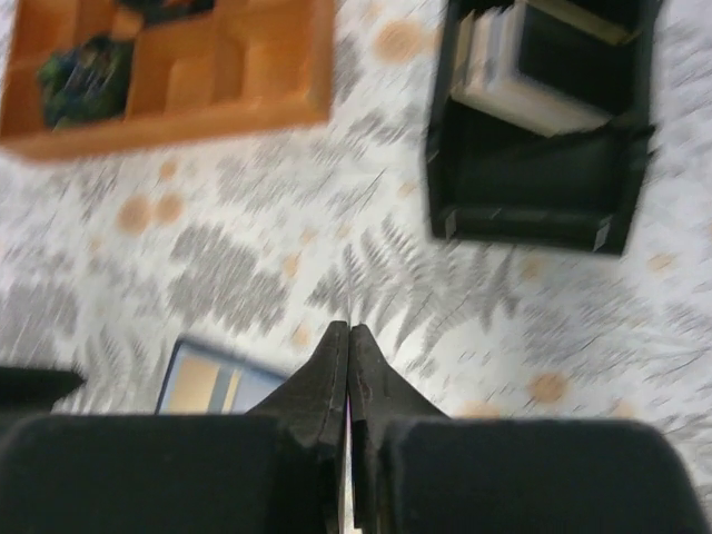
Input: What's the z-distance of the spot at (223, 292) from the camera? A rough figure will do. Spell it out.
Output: sixteen inches
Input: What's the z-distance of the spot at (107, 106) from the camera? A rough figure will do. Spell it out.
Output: seventeen inches
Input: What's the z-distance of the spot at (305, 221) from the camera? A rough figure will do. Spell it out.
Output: sixteen inches
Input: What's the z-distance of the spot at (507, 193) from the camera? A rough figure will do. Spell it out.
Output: thirteen inches
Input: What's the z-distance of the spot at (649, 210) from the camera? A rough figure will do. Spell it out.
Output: twelve inches
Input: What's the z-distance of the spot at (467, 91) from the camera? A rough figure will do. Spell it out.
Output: twelve inches
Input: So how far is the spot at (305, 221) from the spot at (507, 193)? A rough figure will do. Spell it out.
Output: six inches
